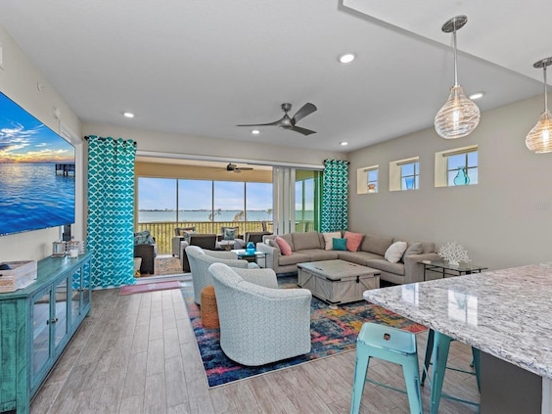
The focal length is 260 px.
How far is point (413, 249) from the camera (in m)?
4.33
